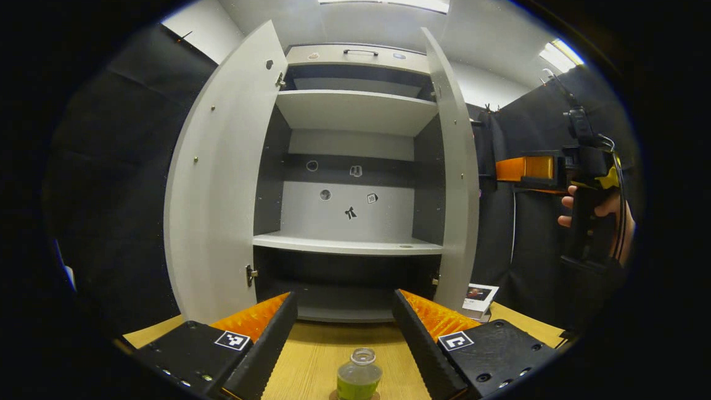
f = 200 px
[INFO] the cabinet at (354, 166) z-depth: 28.3 inches
[INFO] the surface at (332, 126) z distance from camera: 27.0 inches
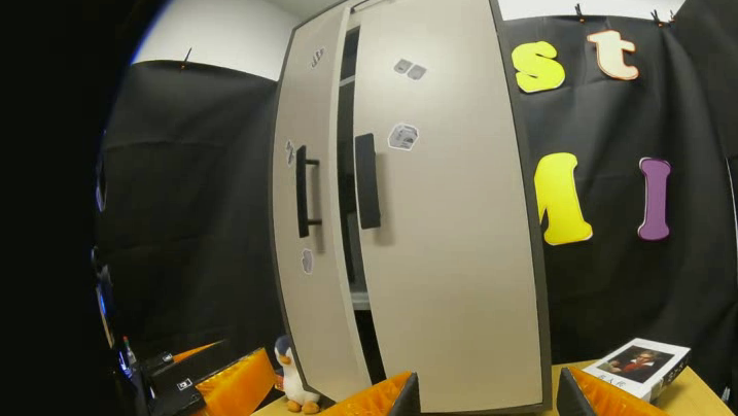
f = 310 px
[INFO] the surface at (493, 281) z-depth: 12.9 inches
[INFO] the surface at (629, 371) z distance from camera: 12.2 inches
